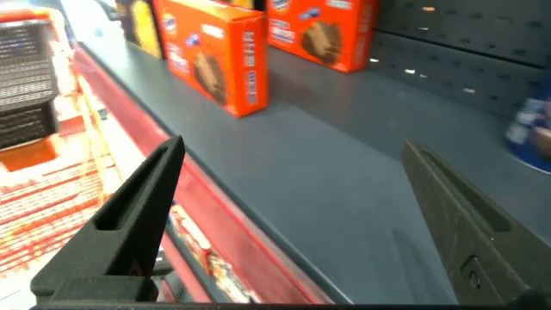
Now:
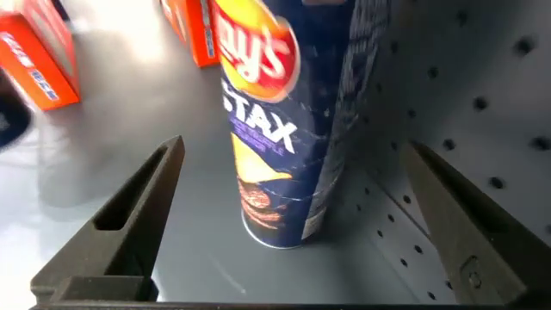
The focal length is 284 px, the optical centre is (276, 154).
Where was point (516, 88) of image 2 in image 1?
out of view
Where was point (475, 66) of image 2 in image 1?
out of view
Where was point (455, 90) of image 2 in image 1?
out of view
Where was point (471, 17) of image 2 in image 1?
out of view
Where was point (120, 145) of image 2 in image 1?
[319, 118]
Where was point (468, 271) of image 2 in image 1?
on the gripper
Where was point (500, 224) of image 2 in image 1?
on the gripper
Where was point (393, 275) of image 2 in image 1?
out of view
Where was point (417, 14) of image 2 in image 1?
out of view
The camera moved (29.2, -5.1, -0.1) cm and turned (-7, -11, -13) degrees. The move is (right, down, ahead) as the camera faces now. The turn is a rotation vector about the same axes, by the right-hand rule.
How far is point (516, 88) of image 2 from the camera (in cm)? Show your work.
In image 1: out of view, so can't triangulate
Depth by eye ≈ 12.0 cm
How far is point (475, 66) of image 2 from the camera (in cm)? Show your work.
In image 1: out of view, so can't triangulate
Depth by eye ≈ 13.0 cm
